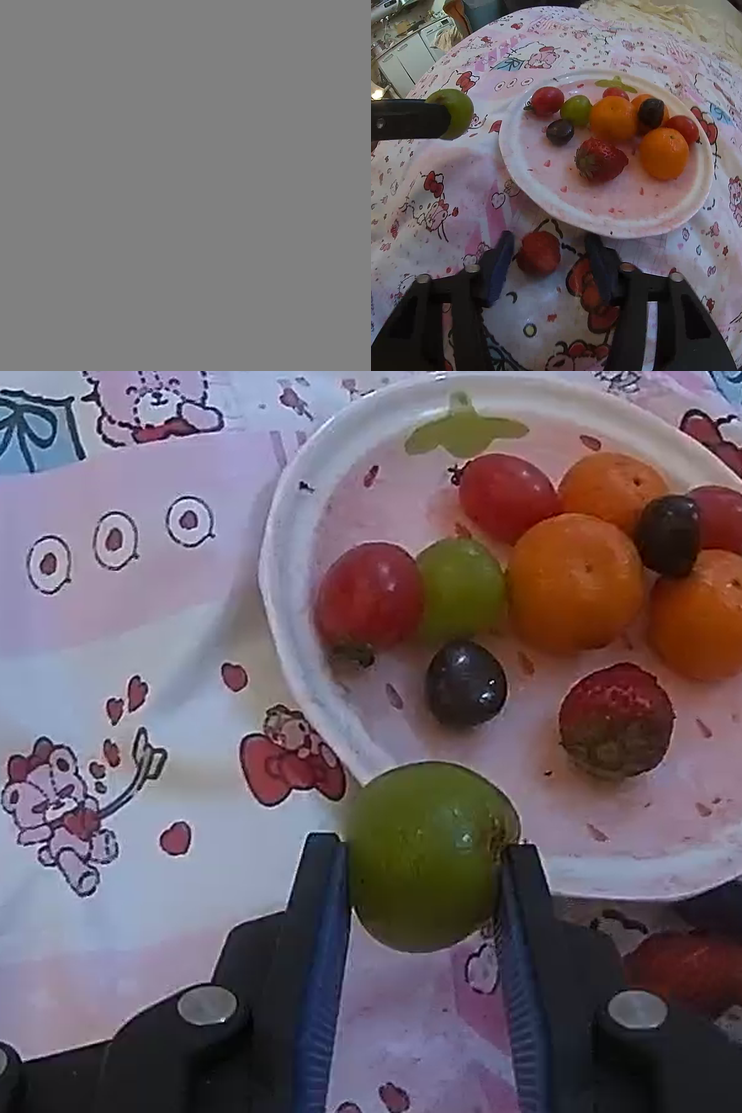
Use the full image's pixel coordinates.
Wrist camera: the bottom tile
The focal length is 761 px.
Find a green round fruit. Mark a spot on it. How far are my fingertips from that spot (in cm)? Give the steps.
Where the fingertips would meet: at (416, 869), depth: about 13.1 cm
Green round fruit: at (429, 854), depth: about 11.5 cm
Ahead = object depth - fingertip depth = 11.5 - 13.1 = -1.6 cm
Right of the fingertips: about 0.2 cm
Down from the fingertips: about -0.7 cm
Distance = sqrt(ahead^2 + right^2 + down^2) = sqrt((-1.6)^2 + 0.2^2 + (-0.7)^2) = 1.8 cm
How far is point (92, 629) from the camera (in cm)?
20.3
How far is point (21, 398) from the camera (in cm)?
22.0
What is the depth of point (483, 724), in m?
0.23
